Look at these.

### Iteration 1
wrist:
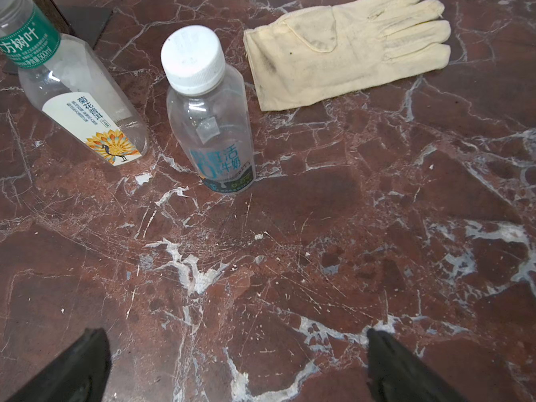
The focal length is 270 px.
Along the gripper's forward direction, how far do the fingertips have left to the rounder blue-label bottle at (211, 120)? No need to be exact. The axial distance from the jaws to the rounder blue-label bottle at (211, 120) is 5 inches.

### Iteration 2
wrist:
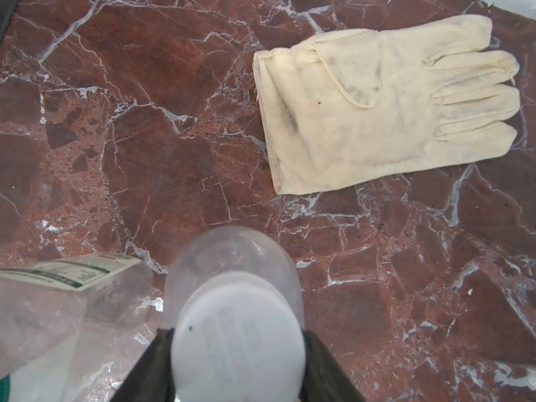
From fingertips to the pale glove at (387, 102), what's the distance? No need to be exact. Measured at the fingertips, my distance to the pale glove at (387, 102) is 10 inches.

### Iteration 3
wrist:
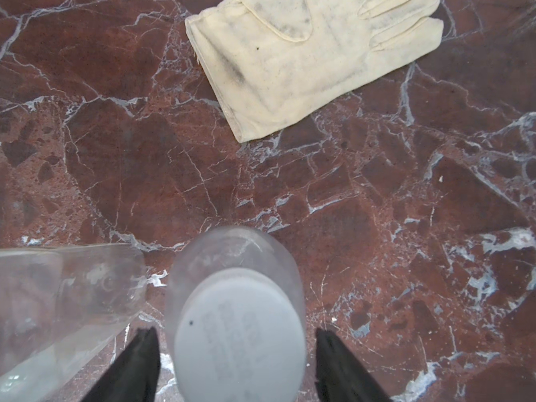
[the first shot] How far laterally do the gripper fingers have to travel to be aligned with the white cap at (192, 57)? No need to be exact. In the left-right direction, the white cap at (192, 57) is displaced from the claw by 1 inch left.
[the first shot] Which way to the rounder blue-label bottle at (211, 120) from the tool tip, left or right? With respect to the fingers, the rounder blue-label bottle at (211, 120) is located on the left.
